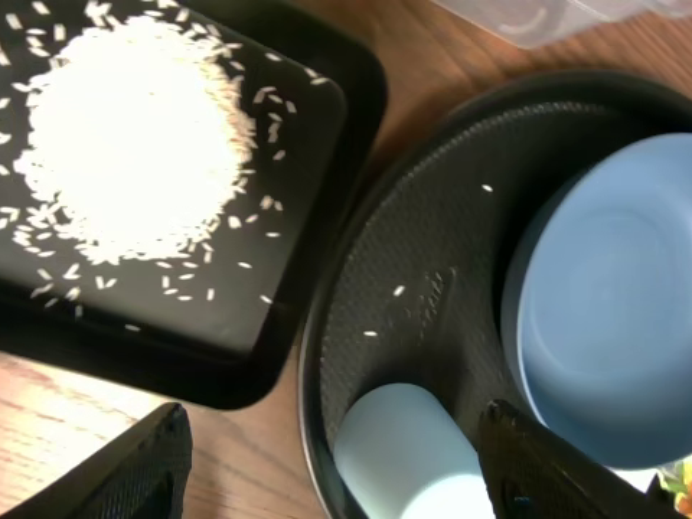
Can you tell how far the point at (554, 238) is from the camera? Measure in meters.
0.300 meters
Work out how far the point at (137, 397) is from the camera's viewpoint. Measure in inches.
9.9 inches
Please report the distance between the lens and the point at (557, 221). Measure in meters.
0.298 meters
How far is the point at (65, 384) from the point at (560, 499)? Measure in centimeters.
25.0 centimeters
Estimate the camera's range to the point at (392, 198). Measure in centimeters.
26.8 centimeters
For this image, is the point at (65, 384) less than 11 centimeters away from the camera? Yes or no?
no
